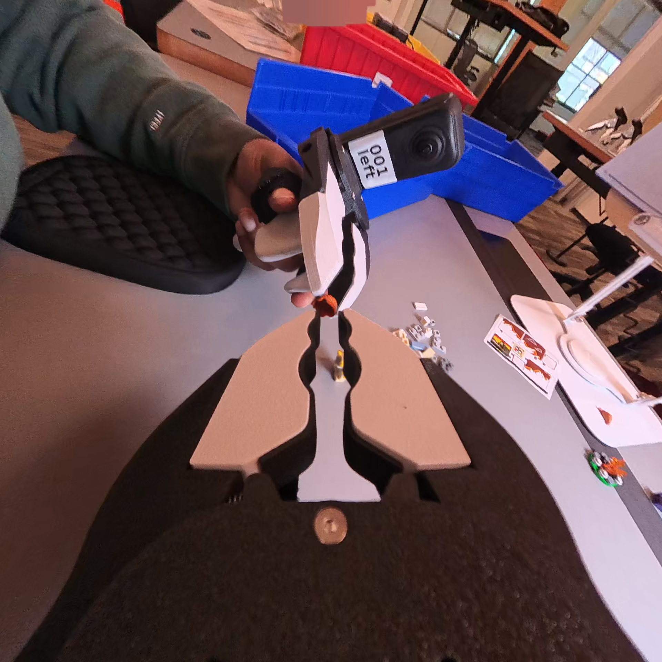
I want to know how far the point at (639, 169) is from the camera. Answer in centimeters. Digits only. 31.9
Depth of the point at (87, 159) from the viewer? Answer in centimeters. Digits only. 25.2
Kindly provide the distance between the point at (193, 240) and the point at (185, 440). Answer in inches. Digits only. 8.8
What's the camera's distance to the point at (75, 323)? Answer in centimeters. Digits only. 19.1
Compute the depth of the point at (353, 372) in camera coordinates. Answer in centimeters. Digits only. 9.9
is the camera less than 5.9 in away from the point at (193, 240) no
